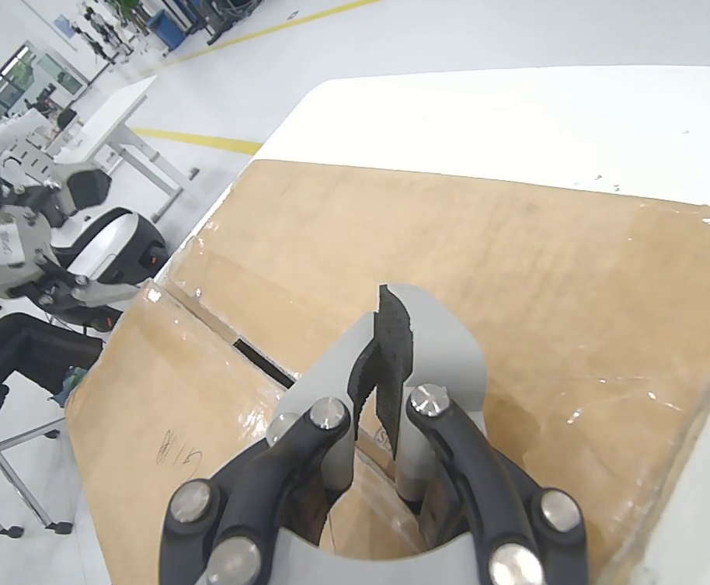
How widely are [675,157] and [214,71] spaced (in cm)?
449.3

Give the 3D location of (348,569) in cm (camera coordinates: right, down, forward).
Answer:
(-0.2, 4.4, 5.5)

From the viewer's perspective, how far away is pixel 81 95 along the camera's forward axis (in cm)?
594.8

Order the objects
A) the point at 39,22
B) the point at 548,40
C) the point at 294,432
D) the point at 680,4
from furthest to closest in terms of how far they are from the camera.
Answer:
the point at 39,22, the point at 548,40, the point at 680,4, the point at 294,432

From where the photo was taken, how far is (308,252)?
198 mm

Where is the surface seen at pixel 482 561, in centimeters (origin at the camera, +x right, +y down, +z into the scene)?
(2.0, 4.2, 5.3)

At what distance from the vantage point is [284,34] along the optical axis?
3.27 metres

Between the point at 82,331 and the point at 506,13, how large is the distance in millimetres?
2632

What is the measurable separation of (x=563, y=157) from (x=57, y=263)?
0.46 meters

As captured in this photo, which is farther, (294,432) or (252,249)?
(252,249)

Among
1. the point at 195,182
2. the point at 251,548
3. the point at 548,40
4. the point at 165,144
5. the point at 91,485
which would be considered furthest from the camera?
the point at 165,144

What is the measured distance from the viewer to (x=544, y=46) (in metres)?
1.38

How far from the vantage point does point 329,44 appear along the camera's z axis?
8.456ft

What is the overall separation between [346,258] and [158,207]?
2874mm

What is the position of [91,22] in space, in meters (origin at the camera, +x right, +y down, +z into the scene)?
(-3.901, -3.979, 5.656)

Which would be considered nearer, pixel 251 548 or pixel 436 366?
pixel 251 548

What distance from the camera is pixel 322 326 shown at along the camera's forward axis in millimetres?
170

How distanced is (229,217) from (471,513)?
254 millimetres

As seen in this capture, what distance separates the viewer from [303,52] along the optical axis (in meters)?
2.78

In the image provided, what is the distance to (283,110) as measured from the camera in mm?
2429

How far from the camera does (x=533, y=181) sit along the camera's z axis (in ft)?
1.15

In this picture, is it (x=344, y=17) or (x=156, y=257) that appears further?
(x=344, y=17)

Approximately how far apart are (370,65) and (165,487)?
7.697ft
